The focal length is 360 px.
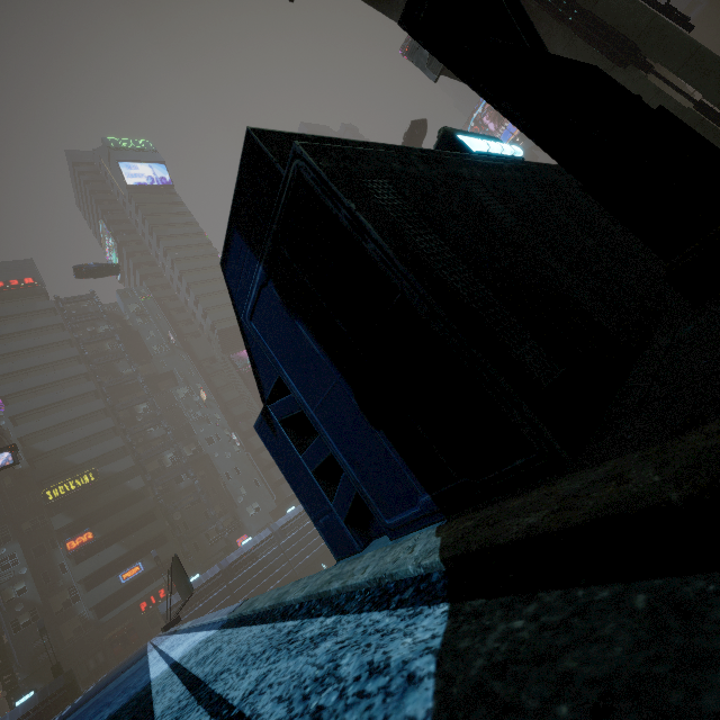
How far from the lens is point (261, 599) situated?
342 cm

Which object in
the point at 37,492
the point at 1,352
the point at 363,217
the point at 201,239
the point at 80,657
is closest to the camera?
the point at 363,217

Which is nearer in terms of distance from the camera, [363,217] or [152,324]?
[363,217]

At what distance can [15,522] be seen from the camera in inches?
1575

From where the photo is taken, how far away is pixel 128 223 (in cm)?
7294

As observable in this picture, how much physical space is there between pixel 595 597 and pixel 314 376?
155 cm

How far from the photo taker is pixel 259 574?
36312 millimetres

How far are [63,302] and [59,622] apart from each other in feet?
138

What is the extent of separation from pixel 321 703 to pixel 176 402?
6133 cm

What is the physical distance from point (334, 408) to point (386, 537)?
0.88 meters

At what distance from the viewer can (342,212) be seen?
4.82 feet

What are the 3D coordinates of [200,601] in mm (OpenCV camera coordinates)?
(-15090, 22874, 34125)

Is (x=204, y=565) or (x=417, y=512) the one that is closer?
(x=417, y=512)

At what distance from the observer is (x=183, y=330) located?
211 ft

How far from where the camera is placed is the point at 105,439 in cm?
4588

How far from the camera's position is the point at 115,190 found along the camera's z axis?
242 feet

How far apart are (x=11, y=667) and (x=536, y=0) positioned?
2429 inches

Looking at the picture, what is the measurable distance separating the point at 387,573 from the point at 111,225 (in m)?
88.5

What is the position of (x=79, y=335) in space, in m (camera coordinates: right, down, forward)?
(-42.47, -3.66, 54.47)

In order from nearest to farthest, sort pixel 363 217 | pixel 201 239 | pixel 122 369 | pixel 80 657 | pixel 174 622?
pixel 363 217, pixel 174 622, pixel 80 657, pixel 122 369, pixel 201 239

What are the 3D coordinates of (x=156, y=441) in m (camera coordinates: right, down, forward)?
(-29.14, 11.70, 51.66)

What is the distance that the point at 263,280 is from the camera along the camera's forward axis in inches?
80.6

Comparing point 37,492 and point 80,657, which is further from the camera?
point 37,492
